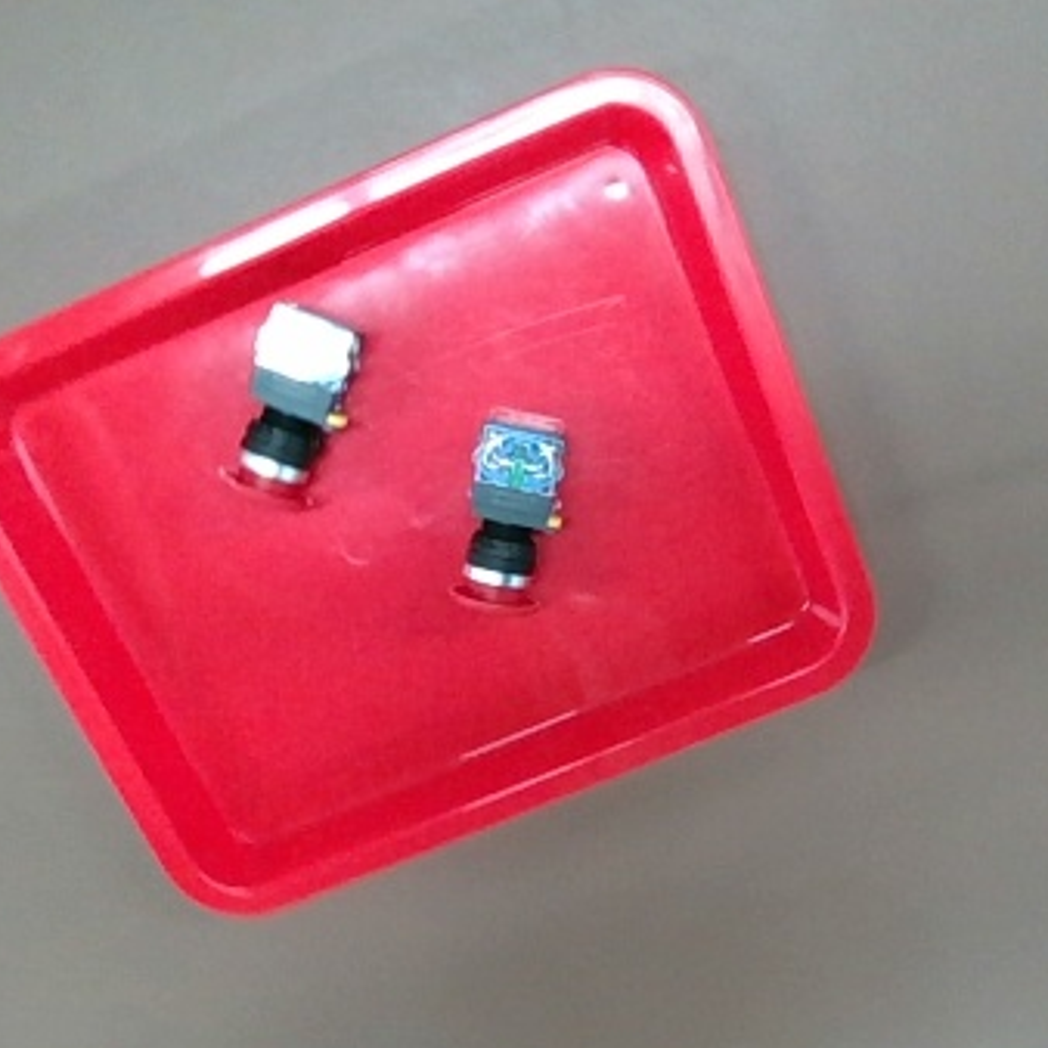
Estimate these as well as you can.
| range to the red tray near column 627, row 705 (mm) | 542 |
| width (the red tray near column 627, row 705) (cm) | 33.3 |
